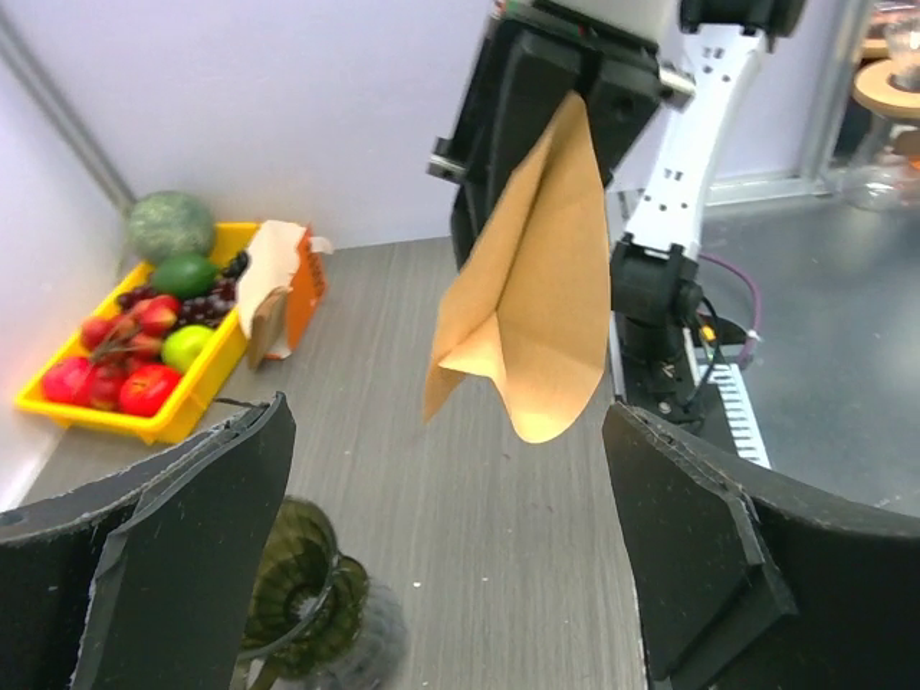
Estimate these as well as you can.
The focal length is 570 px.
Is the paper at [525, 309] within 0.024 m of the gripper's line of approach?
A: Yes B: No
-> B: No
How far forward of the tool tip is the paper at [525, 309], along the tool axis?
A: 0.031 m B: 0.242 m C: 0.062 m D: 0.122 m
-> C: 0.062 m
